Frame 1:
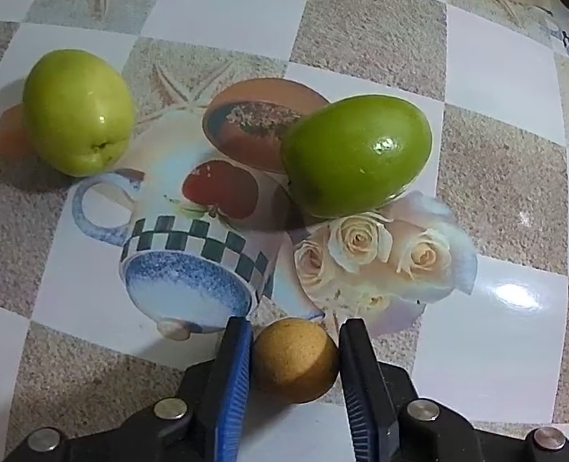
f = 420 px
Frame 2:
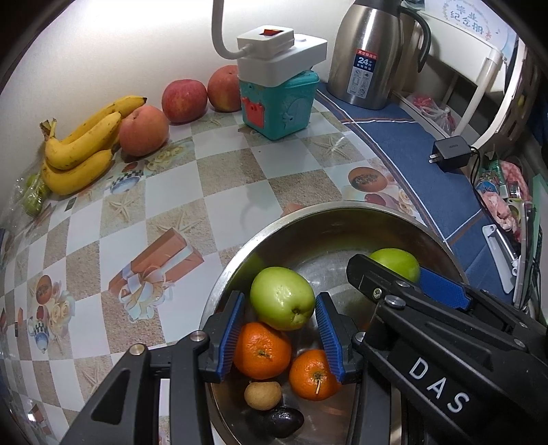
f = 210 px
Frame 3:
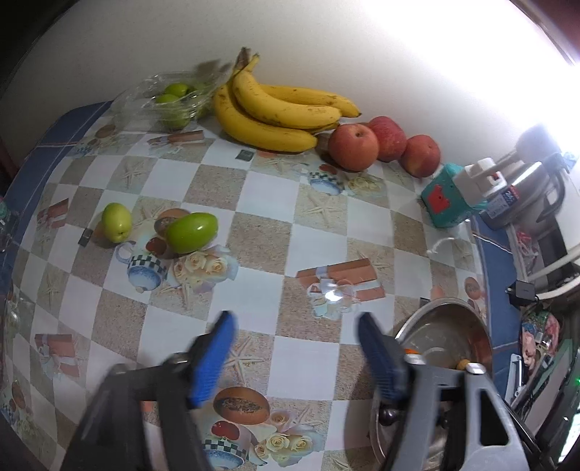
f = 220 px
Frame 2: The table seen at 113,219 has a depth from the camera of 18.1 cm.
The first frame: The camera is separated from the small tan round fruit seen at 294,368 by 10.7 cm.
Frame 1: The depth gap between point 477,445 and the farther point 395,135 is 5.8 cm.
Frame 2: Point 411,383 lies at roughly 3.7 cm from the camera.
